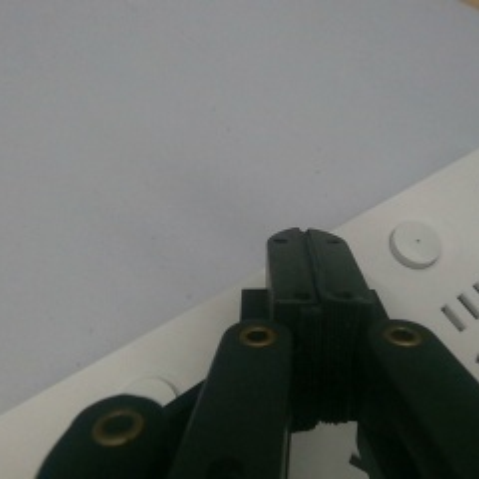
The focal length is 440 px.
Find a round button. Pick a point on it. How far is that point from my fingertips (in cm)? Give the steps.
Where the fingertips would meet: at (289, 264), depth ≈ 11.2 cm
Round button: at (416, 242), depth ≈ 12.2 cm
Forward = object depth − fingertip depth = 12.2 − 11.2 = 1.0 cm
Right of the fingertips ≈ 3.7 cm
Down from the fingertips ≈ -0.6 cm
Total distance = √(forward² + right² + down²) = √(1.0² + 3.7² + (-0.6)²) = 3.9 cm
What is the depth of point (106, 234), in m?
0.153
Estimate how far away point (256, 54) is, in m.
0.205
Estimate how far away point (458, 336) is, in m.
0.111
